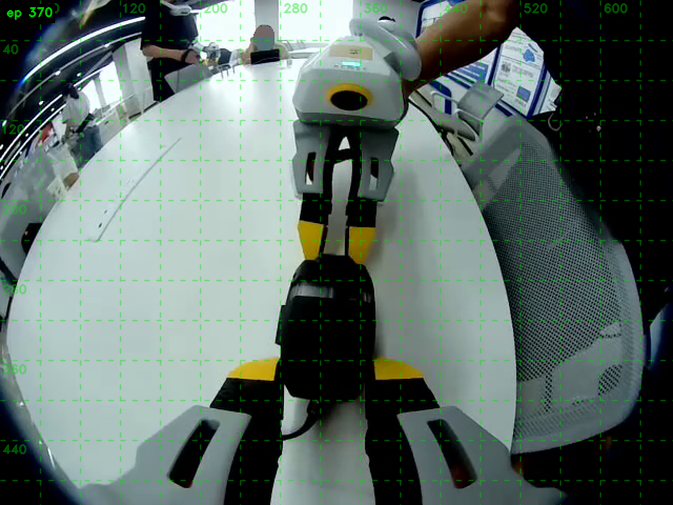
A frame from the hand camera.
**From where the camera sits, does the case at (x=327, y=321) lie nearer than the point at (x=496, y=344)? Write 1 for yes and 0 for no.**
1

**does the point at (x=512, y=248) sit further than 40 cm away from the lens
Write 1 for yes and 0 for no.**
0

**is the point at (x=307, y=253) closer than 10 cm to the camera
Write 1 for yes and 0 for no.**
0

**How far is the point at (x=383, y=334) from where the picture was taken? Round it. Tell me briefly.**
Roughly 18 cm from the viewpoint.

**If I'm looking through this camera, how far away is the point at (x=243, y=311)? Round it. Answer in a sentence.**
It's about 18 cm away.

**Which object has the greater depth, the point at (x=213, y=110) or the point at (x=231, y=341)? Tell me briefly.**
Farther: the point at (x=213, y=110)

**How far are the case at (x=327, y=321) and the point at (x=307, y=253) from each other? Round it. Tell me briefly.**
Roughly 9 cm.

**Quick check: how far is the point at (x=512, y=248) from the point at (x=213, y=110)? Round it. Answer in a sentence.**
It's about 77 cm.

